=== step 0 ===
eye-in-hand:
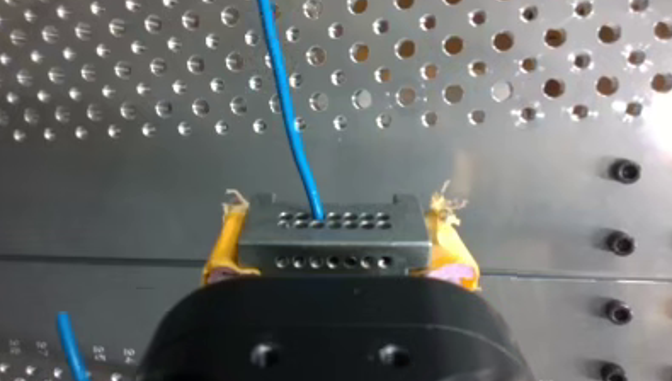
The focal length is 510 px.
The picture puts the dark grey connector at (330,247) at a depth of 11 cm.
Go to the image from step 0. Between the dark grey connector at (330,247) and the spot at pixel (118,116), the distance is 19 cm.
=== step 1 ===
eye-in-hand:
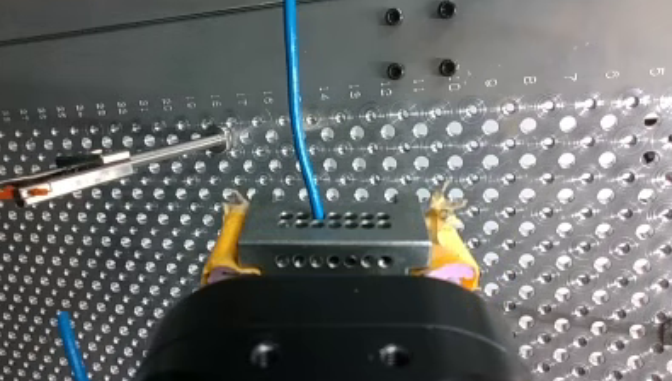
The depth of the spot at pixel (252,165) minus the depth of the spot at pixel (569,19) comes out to 9 cm.
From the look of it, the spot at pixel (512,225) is 30 cm from the camera.
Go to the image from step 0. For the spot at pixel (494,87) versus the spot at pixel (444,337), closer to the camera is the spot at pixel (444,337).
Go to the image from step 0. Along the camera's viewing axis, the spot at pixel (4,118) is 28 cm out.
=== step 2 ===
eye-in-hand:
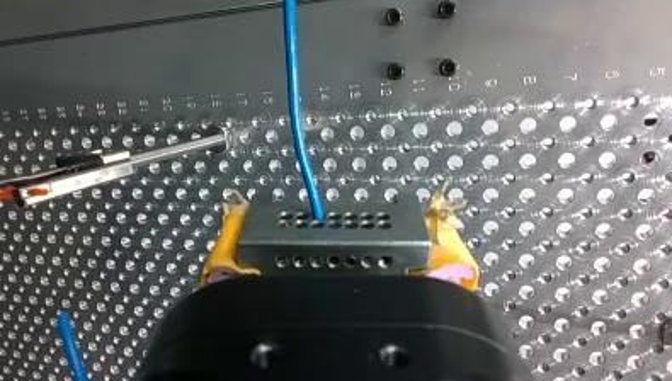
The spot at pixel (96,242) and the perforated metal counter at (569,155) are 36 cm apart.
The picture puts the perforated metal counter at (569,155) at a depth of 28 cm.
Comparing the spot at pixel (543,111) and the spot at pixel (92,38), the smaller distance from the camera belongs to the spot at pixel (543,111).
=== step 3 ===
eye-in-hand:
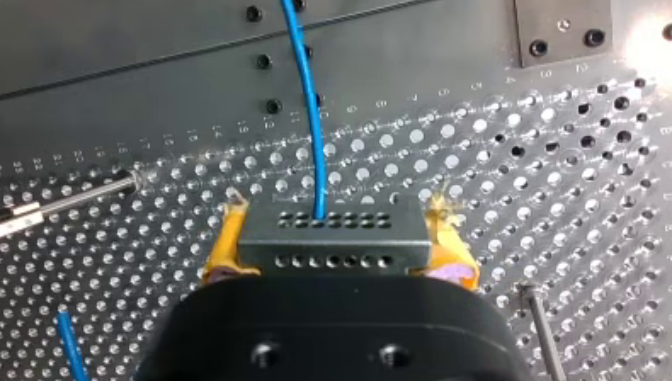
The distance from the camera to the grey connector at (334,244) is 11 cm.
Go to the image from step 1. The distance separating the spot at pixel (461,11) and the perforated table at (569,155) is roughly 10 cm.
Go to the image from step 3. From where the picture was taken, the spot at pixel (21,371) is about 47 cm away.
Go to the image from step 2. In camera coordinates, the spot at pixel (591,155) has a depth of 28 cm.
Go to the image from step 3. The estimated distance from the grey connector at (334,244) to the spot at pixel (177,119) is 29 cm.
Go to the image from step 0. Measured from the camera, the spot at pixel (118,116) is 26 cm away.
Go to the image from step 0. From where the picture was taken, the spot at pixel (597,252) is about 22 cm away.
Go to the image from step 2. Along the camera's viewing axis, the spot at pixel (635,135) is 27 cm out.
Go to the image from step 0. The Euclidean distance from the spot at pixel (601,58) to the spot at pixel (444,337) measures 18 cm.
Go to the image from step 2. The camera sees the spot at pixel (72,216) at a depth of 42 cm.
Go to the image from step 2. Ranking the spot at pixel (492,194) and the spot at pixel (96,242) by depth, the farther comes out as the spot at pixel (96,242).
